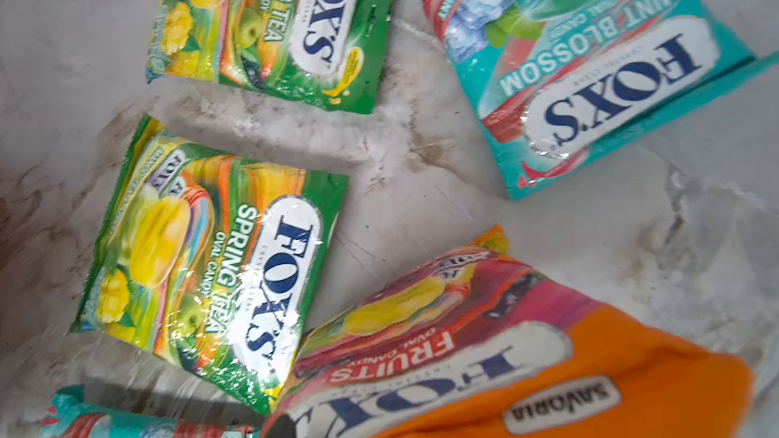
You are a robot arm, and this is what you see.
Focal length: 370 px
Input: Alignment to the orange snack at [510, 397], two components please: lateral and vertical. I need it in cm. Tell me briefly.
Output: Translate 2.8 cm to the right and 2.5 cm up.
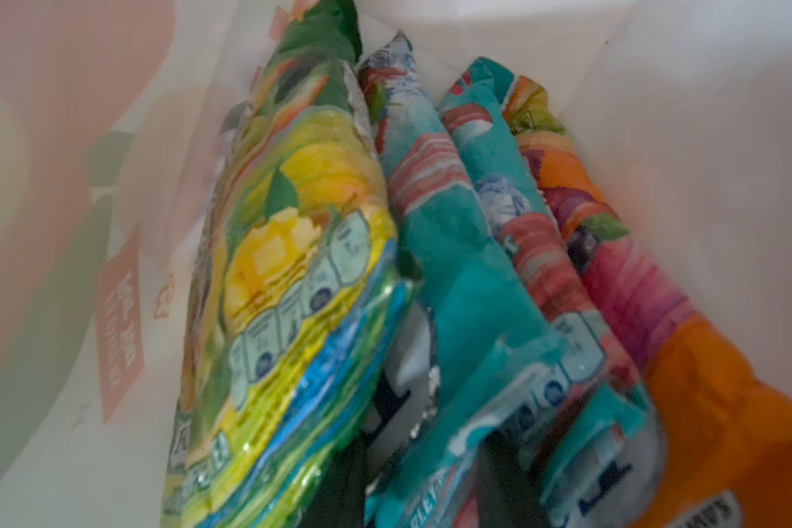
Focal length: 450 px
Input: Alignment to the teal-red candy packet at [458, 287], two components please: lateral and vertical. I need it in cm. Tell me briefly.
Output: Translate 0.9 cm to the right and 3.0 cm up.
